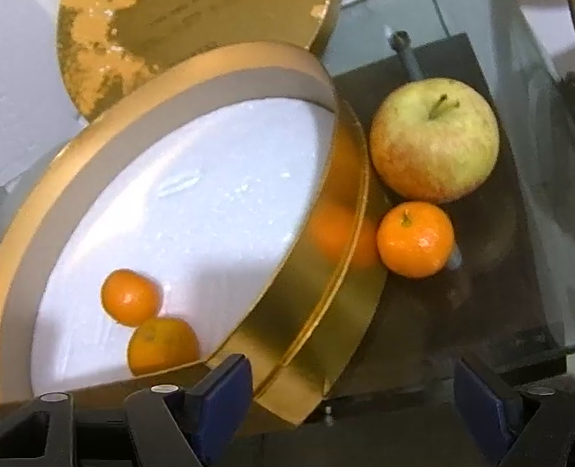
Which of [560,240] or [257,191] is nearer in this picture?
[560,240]

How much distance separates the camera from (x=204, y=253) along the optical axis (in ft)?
1.242

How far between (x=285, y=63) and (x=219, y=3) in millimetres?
152

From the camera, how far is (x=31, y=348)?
1.434ft

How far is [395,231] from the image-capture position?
0.277m

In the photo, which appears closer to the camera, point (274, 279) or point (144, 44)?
point (274, 279)

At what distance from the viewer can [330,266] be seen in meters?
0.259

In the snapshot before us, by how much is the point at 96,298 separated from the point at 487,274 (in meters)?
0.319

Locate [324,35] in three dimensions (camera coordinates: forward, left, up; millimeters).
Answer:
(473, -32, 193)

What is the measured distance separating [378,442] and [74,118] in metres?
0.659

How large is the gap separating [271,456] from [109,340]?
479 millimetres

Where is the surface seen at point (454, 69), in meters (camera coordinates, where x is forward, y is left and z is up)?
(0.460, -0.158, 0.162)

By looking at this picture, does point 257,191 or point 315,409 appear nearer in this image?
point 315,409

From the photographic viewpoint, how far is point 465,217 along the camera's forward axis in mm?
329

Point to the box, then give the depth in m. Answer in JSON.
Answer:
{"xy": [322, 289], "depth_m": 0.258}

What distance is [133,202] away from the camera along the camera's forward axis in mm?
482

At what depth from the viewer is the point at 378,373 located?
28.1 centimetres

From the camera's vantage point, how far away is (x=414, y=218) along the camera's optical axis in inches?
10.85
